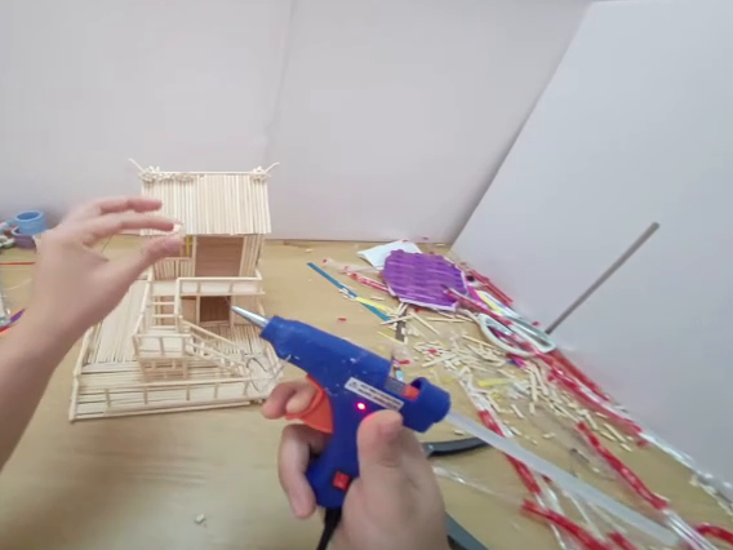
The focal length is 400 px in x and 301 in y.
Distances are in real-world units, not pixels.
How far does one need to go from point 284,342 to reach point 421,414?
0.08m

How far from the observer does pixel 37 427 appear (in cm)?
37.4

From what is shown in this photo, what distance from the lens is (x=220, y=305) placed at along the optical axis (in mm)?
578

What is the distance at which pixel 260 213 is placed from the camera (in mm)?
454

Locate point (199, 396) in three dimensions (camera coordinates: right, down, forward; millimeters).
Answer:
(-181, 181, 450)

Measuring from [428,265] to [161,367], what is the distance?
514 millimetres

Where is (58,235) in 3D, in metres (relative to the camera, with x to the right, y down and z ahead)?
(-0.183, -0.027, 0.203)

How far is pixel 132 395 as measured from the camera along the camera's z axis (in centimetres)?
41.6

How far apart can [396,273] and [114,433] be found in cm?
52.6

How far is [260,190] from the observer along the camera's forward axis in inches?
17.87

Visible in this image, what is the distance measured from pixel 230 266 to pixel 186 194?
0.623 ft

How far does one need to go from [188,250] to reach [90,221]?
0.24 meters

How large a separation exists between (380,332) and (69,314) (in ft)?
1.55

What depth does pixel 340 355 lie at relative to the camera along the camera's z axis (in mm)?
236

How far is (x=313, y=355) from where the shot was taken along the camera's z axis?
23.5 cm

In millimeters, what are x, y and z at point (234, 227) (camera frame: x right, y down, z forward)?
(-144, -69, 444)

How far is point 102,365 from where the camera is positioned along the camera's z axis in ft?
1.49

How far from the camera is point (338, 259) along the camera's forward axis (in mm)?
775
